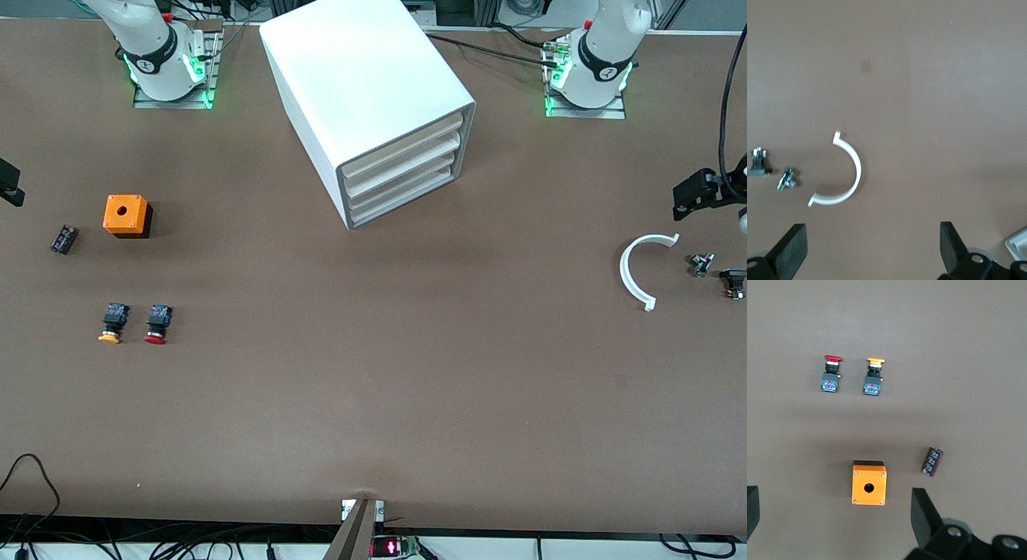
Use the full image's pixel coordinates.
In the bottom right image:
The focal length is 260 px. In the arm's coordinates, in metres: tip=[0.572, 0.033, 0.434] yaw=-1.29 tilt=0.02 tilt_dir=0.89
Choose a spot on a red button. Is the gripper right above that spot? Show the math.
Red button: at (831, 374)
Going straight down, the gripper lands at: (850, 407)
Gap right in the image: about -0.040 m
Gap up in the image: about 0.076 m
Image right, in the arm's axes = (cos(yaw), sin(yaw)) = (cos(-1.29), sin(-1.29)) = (0.277, -0.961)
Image up, in the arm's axes = (-sin(yaw), cos(yaw)) = (0.961, 0.277)
Move = gap right * image right + gap up * image up = -0.040 * (0.277, -0.961) + 0.076 * (0.961, 0.277) = (0.062, 0.059) m
Target = tip + move = (0.572, 0.033) + (0.062, 0.059) = (0.634, 0.092) m
Length of the move = sqrt(0.062^2 + 0.059^2) = 0.086 m
Lined up (within 0.02 m)? 0.086 >= 0.02, so no
